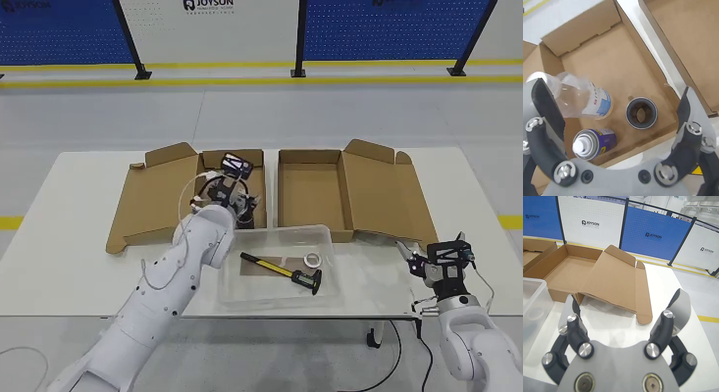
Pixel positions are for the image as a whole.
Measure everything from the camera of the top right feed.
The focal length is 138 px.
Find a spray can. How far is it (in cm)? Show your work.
Position in the image: (594, 141)
Opposite edges: (594, 130), (594, 157)
Size in the image = 157 - 130 = 27 px
Actual size ≈ 3.8 cm
Depth = focal length × actual size / size in the image = 138 × 3.8 / 27 = 19.4 cm
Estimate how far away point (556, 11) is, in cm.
177.7
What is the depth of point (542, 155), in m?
0.07
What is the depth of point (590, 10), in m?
0.32
